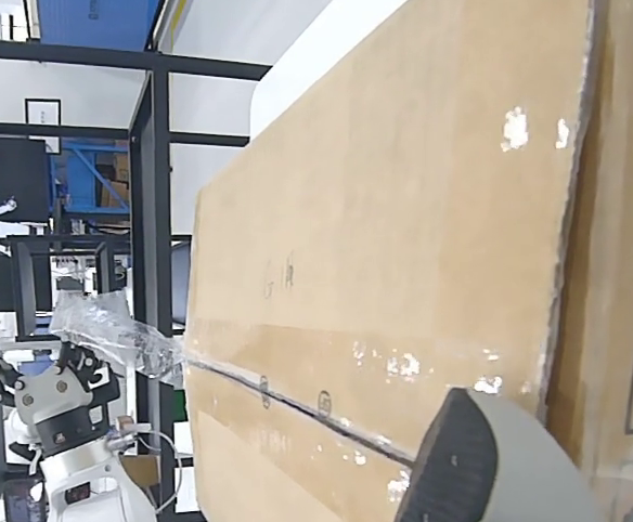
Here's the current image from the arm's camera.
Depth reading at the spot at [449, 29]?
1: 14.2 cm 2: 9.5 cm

1

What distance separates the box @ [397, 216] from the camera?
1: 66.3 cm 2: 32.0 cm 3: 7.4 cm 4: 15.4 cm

4

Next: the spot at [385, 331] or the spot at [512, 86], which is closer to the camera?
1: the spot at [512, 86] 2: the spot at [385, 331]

1

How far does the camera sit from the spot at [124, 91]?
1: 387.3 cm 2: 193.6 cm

1

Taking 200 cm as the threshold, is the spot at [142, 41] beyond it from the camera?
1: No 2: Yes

2

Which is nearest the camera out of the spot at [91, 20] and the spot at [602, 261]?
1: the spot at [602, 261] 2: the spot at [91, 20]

1

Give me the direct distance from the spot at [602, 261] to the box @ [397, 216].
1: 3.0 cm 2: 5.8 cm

2

